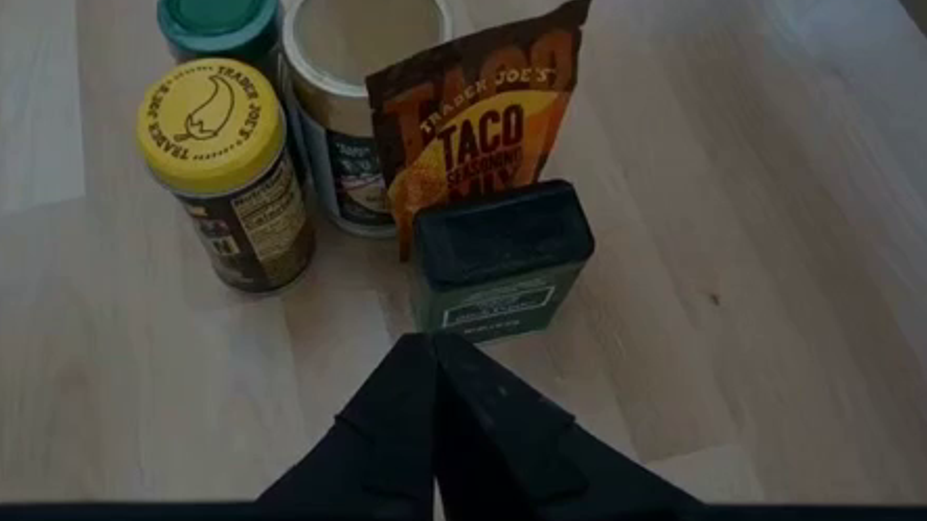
Input: Tap the yellow-lidded jar near (210,114) on its right side, camera view. Does the yellow-lidded jar near (210,114) end up closer or farther, relative to the taco packet near (471,99)?
Output: Farther
Input: Should someone behind the camera, looking the same way, grab the yellow-lidded jar near (210,114) with their right or left hand if they want to reach across their body?
Output: Right
Input: If you slide a sheet of paper up over the printed photo from its bottom edge, which of the tan-lidded jar near (369,15) or the taco packet near (471,99) gets hidden first?
Output: The taco packet
